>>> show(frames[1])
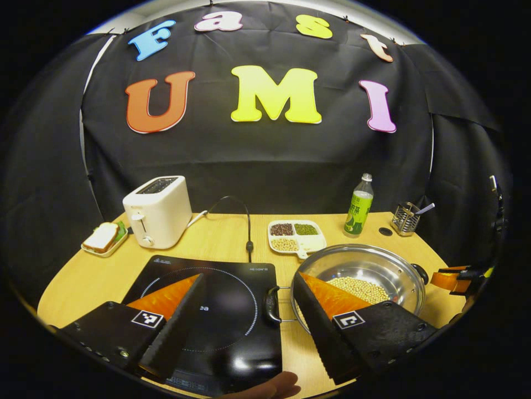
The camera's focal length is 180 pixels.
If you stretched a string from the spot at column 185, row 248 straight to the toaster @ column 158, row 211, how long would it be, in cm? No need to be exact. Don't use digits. thirteen centimetres
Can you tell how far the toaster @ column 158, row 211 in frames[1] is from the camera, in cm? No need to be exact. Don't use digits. thirty-five centimetres
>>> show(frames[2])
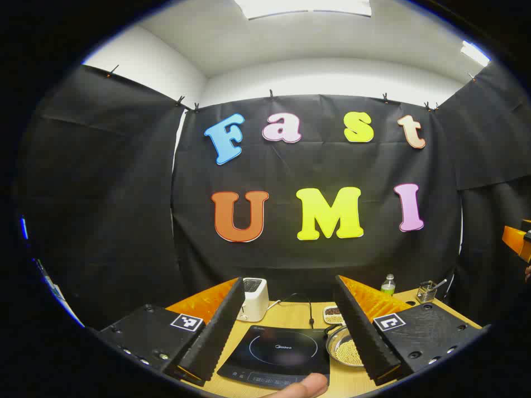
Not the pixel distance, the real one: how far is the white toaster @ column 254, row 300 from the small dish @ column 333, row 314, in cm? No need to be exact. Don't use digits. thirty-five centimetres
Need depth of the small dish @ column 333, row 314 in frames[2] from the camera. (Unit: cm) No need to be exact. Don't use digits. fifty-six centimetres
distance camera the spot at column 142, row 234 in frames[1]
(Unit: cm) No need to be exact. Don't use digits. thirty-five centimetres
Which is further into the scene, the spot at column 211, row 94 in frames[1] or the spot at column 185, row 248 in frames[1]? the spot at column 211, row 94 in frames[1]
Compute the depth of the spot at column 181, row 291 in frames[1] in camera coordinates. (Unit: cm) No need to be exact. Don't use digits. eleven centimetres
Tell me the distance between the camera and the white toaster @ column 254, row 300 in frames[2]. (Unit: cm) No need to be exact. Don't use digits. fifty-five centimetres
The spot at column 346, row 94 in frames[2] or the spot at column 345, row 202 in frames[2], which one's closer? the spot at column 345, row 202 in frames[2]
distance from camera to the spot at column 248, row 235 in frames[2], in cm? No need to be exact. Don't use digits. ninety-one centimetres
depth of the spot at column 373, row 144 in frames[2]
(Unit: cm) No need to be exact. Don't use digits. eighty-five centimetres
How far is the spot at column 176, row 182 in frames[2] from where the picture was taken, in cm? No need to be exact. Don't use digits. one hundred centimetres
